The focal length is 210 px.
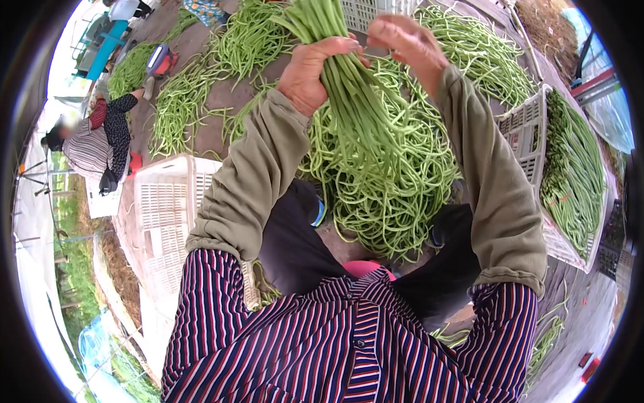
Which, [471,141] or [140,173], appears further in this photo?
[140,173]

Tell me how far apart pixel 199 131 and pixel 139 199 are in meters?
0.448

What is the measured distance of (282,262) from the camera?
356mm

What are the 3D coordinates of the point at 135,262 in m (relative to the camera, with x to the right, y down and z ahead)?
(-1.691, 0.545, 1.239)

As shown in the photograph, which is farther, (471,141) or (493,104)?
(493,104)

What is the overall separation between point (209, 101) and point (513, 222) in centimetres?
114.6

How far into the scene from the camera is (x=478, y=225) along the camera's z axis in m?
0.209

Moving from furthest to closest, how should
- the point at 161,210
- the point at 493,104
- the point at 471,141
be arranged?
1. the point at 161,210
2. the point at 493,104
3. the point at 471,141

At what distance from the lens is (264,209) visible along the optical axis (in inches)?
10.94

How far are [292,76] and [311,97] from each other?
3.6cm

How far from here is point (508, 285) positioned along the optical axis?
0.135 meters

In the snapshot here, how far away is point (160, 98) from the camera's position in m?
0.959

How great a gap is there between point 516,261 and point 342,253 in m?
0.607

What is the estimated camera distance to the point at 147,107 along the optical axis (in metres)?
1.025

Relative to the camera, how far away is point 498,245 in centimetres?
16.1

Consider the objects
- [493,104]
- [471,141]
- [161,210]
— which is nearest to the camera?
[471,141]

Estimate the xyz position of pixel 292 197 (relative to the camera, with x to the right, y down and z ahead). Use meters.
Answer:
(-0.053, -0.007, 0.371)

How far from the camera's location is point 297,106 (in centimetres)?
22.4

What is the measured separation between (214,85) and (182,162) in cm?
58.9

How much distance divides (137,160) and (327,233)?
1.505 m

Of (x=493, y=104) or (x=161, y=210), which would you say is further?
(x=161, y=210)

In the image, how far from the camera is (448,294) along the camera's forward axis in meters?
0.278

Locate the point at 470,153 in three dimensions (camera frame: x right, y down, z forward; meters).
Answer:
(0.168, -0.055, 0.187)
